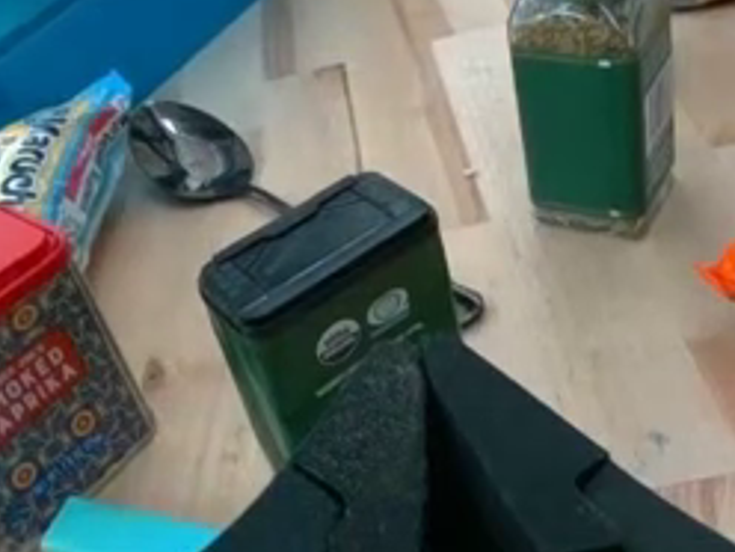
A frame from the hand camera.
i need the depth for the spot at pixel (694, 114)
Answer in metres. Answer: 0.39 metres
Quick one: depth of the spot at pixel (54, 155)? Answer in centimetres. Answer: 36 centimetres
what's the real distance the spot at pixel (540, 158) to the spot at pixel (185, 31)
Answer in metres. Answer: 0.26 metres
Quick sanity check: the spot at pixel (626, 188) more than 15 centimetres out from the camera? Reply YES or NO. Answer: YES
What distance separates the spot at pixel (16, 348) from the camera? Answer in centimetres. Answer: 26 centimetres
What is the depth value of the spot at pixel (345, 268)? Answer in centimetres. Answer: 23 centimetres
